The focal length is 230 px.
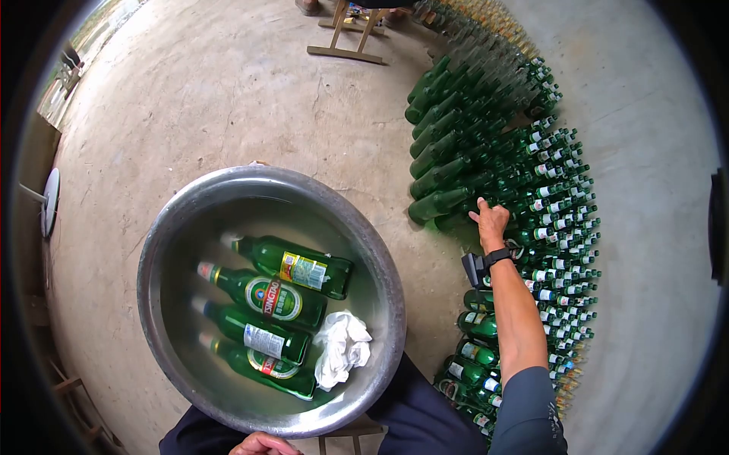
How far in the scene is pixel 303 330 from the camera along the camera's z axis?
0.356 m

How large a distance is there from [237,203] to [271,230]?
0.083m

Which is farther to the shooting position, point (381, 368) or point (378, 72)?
point (378, 72)

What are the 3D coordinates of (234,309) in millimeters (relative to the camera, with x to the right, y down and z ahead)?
(-234, 138, 329)

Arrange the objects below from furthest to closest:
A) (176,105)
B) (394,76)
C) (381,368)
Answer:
(394,76)
(176,105)
(381,368)

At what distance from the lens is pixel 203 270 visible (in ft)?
1.047

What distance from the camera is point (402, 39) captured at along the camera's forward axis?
2.757ft

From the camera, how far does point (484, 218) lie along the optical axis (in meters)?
0.459

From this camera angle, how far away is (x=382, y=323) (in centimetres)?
35.5

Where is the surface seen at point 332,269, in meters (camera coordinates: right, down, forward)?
(-0.062, 0.064, 0.356)

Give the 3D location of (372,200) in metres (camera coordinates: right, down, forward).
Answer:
(0.001, -0.083, 0.689)

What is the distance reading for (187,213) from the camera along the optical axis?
28.9 centimetres

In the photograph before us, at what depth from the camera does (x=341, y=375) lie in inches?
13.20

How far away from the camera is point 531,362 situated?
22.0 cm

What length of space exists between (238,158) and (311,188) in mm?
443

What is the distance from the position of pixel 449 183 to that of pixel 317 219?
38.3 cm

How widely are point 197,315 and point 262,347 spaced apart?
14.0 centimetres

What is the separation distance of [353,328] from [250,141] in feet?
1.974

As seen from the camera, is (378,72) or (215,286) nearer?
(215,286)

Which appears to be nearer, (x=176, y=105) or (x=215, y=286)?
(x=215, y=286)

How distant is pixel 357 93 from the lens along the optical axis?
0.731m

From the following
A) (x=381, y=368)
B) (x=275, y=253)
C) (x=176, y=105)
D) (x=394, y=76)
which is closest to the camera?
(x=381, y=368)

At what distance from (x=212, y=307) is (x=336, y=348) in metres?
0.230
